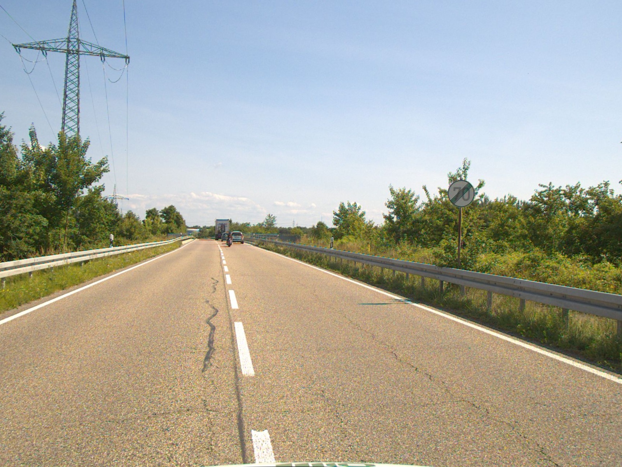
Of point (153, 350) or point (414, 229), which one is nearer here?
point (153, 350)

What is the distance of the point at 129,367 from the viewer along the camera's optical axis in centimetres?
697

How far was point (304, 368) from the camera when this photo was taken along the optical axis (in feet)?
23.4

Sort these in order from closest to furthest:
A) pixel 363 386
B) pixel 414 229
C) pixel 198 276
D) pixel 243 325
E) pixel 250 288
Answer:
1. pixel 363 386
2. pixel 243 325
3. pixel 250 288
4. pixel 198 276
5. pixel 414 229

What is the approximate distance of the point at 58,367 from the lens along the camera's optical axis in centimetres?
703

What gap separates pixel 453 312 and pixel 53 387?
8016 mm

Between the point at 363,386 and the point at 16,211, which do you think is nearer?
the point at 363,386

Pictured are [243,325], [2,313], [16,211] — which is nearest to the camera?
[243,325]

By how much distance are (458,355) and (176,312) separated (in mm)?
5829

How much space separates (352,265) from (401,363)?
1637cm

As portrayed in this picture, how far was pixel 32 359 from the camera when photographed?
285 inches

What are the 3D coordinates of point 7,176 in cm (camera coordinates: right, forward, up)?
(-1411, 2880, 253)

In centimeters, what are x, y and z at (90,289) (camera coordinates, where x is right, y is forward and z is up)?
(-566, 1598, -137)

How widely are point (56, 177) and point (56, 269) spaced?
25.7 m

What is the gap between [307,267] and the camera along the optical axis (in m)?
27.1

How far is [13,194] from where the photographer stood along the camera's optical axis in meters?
28.9

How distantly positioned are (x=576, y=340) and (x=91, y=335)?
6.74 meters

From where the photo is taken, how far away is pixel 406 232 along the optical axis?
3998cm

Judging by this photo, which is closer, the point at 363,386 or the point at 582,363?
the point at 363,386

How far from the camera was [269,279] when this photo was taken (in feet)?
66.9

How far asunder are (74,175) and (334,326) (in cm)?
3371

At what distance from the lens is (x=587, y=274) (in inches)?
585

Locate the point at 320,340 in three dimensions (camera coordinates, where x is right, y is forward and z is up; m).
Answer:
(0.14, 8.86, -1.44)
